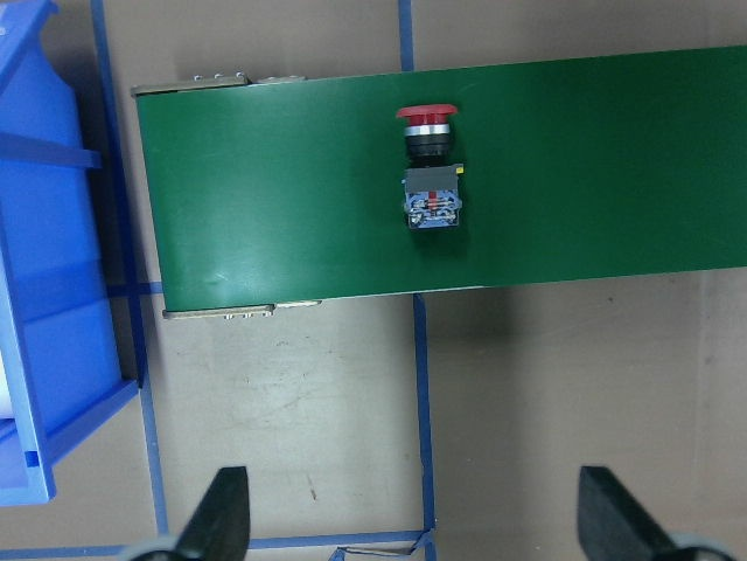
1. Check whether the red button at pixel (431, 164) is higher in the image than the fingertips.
Yes.
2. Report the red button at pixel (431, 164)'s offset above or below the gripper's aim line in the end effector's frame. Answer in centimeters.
Shift 11.4 centimeters up.
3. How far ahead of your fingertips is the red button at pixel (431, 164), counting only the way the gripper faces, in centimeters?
Approximately 22.4 centimeters.
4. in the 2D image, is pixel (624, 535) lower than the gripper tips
Yes.
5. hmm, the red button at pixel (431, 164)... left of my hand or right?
Right, no doubt.
